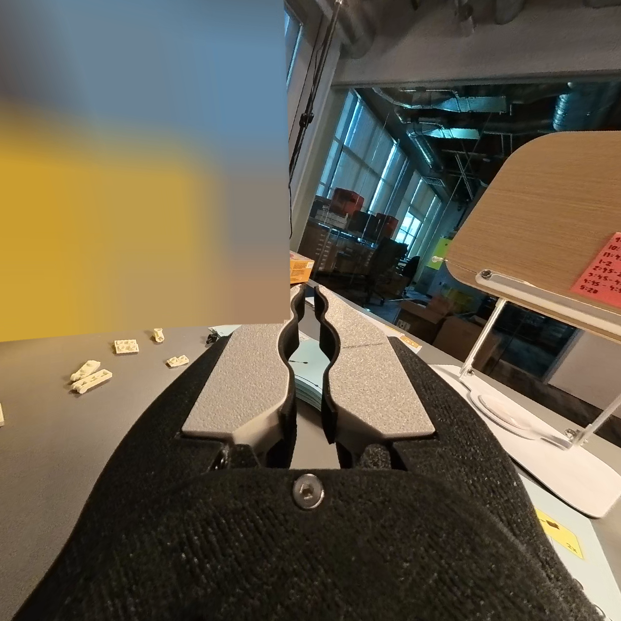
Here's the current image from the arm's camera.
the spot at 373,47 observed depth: 281 cm
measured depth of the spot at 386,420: 7 cm
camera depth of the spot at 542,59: 199 cm
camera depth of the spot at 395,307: 425 cm
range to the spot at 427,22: 247 cm
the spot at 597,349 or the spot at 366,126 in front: The spot at 597,349
